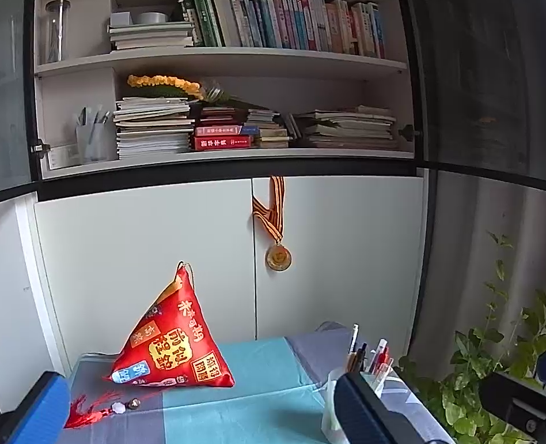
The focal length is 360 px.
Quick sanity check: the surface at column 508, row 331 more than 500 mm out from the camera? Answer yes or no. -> yes
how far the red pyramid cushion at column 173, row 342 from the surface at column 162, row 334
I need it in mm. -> My estimate is 19 mm.
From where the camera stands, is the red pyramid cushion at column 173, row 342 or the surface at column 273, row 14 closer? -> Pretty sure it's the red pyramid cushion at column 173, row 342.
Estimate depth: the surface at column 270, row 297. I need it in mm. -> Close to 905 mm.
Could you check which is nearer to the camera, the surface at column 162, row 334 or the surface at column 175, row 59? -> The surface at column 162, row 334, I think.
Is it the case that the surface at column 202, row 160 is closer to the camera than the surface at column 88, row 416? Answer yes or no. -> no
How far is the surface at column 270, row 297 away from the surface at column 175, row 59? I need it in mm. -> Just about 657 mm.
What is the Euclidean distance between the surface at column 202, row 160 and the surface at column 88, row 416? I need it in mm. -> approx 595 mm
